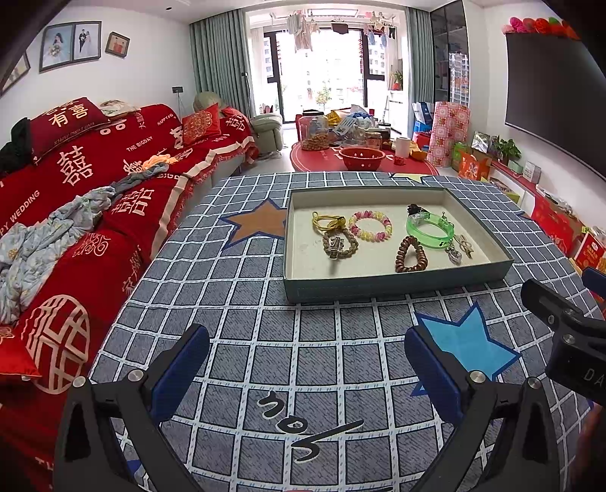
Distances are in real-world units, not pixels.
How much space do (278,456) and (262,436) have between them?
0.070ft

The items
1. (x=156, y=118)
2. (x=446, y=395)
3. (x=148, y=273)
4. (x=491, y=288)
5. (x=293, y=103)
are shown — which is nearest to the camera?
(x=446, y=395)

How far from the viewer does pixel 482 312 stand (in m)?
0.202

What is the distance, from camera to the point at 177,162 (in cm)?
120.3

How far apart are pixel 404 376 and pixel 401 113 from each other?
13.467 feet

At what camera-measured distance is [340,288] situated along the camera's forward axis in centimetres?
22.4

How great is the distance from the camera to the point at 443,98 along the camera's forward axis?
215.3 cm

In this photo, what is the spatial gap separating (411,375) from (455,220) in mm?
295

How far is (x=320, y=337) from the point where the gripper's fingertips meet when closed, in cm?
8.7

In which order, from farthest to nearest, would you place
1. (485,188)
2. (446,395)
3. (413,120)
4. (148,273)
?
(413,120), (485,188), (148,273), (446,395)

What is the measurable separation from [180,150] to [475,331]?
2.155 meters

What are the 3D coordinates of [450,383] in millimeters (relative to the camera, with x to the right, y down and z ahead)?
(50, 43, 61)

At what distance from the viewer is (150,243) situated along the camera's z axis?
0.805 m

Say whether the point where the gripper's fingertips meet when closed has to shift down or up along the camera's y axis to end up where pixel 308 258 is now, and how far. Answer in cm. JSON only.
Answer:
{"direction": "up", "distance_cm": 3.5}

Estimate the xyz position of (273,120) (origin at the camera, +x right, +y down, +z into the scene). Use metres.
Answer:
(-0.350, -1.496, 2.184)

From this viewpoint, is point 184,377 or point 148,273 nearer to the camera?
point 184,377

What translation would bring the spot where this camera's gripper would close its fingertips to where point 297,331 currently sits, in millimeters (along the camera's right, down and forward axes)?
(-8, 34, 84)

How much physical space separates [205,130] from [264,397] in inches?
87.98

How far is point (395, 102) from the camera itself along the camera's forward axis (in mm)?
3362

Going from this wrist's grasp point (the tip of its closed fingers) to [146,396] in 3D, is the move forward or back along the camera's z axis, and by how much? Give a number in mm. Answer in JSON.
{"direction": "back", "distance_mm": 77}

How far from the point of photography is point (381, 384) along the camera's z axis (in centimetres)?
16.6

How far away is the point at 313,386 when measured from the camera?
171 mm

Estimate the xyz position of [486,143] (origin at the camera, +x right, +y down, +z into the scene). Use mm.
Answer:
(1971, -1263, 1751)

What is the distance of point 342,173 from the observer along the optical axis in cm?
52.1

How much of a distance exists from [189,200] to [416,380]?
1.240m

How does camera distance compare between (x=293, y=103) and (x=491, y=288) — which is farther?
(x=293, y=103)
